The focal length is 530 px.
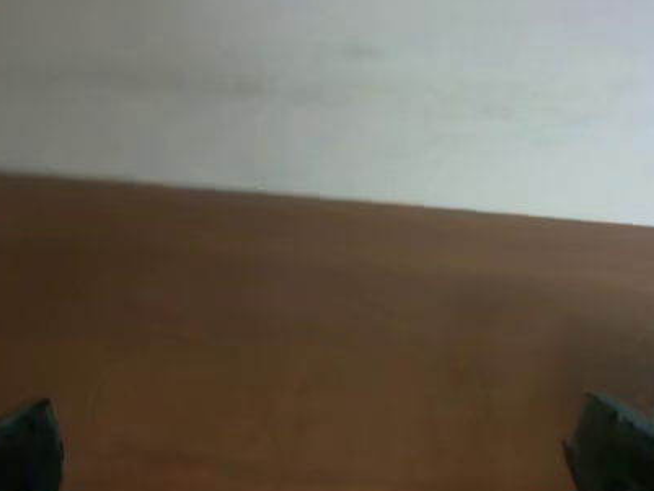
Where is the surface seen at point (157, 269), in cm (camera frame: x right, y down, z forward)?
(-15.6, 2.2, 48.6)

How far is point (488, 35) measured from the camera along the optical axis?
0.544 m

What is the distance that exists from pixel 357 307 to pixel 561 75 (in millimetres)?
337

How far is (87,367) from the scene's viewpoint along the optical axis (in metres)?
0.367

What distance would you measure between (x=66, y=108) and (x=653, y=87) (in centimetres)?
66.6

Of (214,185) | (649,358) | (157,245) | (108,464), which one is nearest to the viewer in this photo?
(108,464)

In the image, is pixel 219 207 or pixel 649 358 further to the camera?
pixel 219 207

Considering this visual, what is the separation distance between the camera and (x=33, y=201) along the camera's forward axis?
23.75 inches

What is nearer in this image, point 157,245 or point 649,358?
point 649,358

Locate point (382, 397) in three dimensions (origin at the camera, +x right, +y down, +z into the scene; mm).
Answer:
(37, 102, 358)

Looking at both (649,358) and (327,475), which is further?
(649,358)

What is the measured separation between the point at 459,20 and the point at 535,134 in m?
0.152

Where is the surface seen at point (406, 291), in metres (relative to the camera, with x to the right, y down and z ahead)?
(0.071, 0.041, 0.476)

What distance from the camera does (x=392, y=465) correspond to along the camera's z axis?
1.014ft

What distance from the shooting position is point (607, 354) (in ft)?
1.342

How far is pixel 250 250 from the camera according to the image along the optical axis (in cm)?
52.6

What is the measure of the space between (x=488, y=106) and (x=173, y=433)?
45.8cm

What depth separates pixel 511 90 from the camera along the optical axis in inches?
22.35

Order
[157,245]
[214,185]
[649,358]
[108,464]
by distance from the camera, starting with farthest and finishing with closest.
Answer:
[214,185]
[157,245]
[649,358]
[108,464]

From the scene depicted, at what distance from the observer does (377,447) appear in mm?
320

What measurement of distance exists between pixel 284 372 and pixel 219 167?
350mm

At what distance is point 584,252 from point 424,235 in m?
0.166

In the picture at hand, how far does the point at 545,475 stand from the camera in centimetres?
30.8
